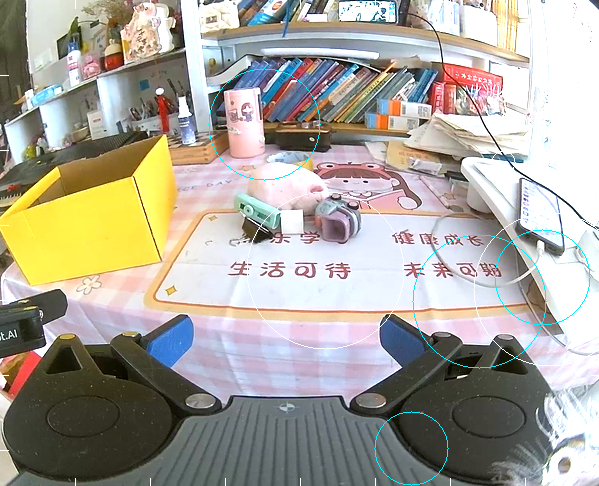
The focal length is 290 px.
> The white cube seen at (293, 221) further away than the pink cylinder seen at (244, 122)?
Nope
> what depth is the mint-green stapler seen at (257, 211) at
Relative to the camera, the mint-green stapler seen at (257, 211) sits at a depth of 14.4 inches.
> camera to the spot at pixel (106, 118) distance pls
The image puts the spot at pixel (106, 118) at a depth of 31.0 inches.
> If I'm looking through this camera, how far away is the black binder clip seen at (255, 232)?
The camera's distance to the black binder clip seen at (255, 232) comes out to 14.2 inches.
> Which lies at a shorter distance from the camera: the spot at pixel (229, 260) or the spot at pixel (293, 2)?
Between the spot at pixel (229, 260) and the spot at pixel (293, 2), the lens is nearest to the spot at pixel (229, 260).
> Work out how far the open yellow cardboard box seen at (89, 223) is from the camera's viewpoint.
Measured from the camera, the open yellow cardboard box seen at (89, 223) is 10.9 inches away.
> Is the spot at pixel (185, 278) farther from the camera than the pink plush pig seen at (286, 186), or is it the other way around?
Between the spot at pixel (185, 278) and the pink plush pig seen at (286, 186), the one lying at greater depth is the pink plush pig seen at (286, 186).
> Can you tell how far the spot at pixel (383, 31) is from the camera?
Looking through the camera, the spot at pixel (383, 31) is about 22.0 inches away.
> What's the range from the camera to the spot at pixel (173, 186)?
The distance from the camera to the spot at pixel (173, 186) is 18.5 inches.
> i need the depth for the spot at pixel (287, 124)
The distance between the lens and the spot at pixel (287, 124) is 26.7 inches.
